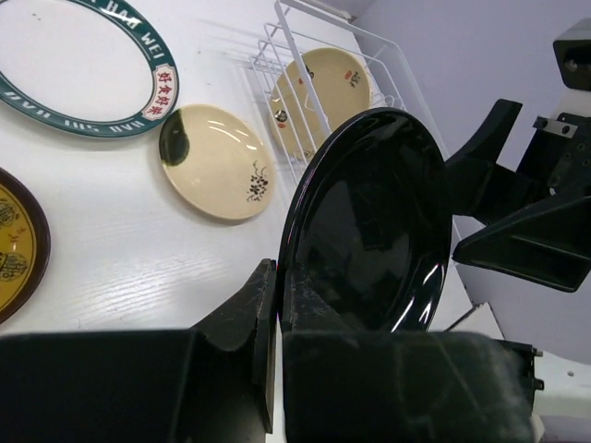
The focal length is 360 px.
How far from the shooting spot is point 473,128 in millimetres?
734

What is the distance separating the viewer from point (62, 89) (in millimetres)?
343

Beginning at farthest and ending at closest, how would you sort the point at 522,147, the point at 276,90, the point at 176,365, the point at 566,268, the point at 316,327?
1. the point at 522,147
2. the point at 276,90
3. the point at 566,268
4. the point at 316,327
5. the point at 176,365

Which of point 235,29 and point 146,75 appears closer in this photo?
point 146,75

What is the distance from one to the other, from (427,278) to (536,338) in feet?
2.141

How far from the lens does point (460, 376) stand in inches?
1.22

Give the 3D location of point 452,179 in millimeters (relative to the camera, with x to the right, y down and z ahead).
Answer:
(127, -39, 294)

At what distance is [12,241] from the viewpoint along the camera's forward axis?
0.278m

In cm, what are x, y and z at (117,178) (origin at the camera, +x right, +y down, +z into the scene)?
(-17.7, -4.7, 35.2)

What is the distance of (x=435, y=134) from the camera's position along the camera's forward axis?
2.580ft

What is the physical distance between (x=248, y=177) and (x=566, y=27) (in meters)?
0.608

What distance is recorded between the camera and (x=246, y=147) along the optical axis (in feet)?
1.559

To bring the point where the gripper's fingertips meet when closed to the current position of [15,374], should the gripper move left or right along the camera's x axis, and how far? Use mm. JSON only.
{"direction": "left", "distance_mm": 19}

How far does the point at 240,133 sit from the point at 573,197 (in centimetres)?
36.9

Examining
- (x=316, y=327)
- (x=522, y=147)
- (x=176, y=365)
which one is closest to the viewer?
(x=176, y=365)

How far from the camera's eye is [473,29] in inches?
27.94

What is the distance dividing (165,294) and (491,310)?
684 mm

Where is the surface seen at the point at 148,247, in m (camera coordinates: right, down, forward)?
(-0.145, 0.020, 0.348)

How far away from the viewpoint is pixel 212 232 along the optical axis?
401mm

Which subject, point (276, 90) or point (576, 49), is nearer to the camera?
point (576, 49)

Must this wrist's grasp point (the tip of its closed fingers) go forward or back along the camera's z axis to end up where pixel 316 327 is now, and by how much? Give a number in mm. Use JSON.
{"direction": "back", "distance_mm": 69}

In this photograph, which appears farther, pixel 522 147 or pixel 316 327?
pixel 522 147

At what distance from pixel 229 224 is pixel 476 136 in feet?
0.879

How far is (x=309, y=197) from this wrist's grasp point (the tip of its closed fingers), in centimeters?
3.1

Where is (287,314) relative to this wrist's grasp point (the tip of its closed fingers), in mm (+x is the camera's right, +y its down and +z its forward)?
(3, 6, -58)

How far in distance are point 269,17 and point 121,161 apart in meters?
0.422

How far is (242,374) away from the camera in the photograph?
0.228 ft
